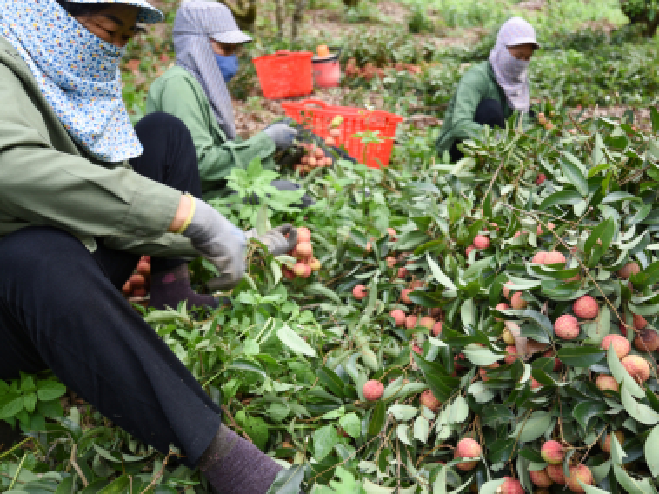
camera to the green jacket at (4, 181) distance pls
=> Around 103.7 centimeters.
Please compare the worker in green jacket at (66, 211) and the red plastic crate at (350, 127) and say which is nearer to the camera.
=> It looks like the worker in green jacket is nearer.
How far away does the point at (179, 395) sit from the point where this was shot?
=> Roughly 109.9 centimeters.
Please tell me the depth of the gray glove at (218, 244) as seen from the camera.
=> Somewhere near 128.6 centimeters.
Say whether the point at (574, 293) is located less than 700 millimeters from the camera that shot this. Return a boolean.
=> false
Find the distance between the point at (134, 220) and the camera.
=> Somewhere near 115.3 centimeters.
